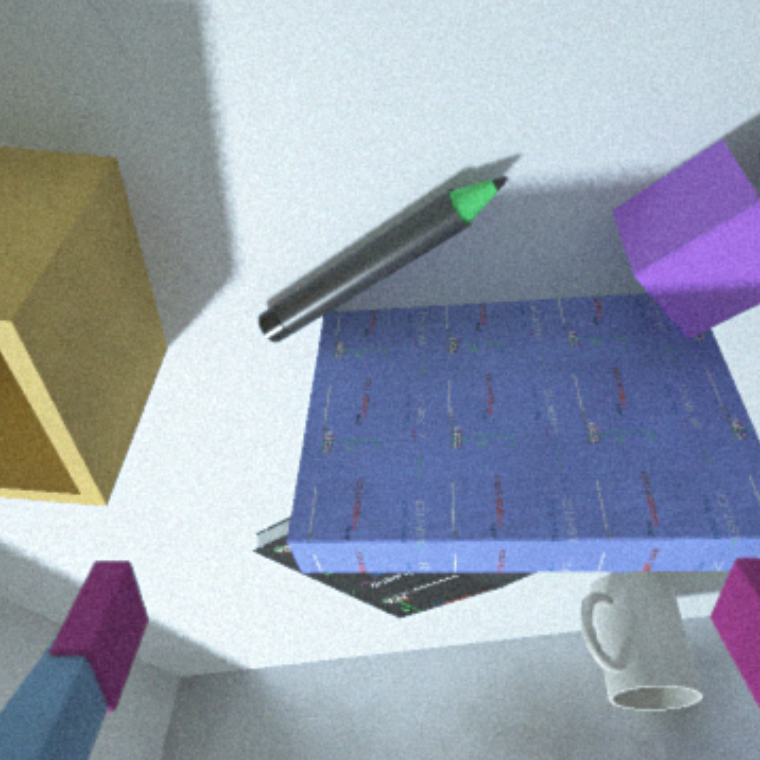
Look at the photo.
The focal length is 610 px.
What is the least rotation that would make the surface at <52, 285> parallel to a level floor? Around 90 degrees.
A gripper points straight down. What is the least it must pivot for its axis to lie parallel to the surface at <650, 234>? Around 0 degrees.
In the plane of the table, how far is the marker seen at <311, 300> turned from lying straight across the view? Around 39 degrees.
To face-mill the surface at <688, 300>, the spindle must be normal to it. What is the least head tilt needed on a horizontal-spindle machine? Around 90 degrees.
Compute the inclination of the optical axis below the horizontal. Around 42 degrees.
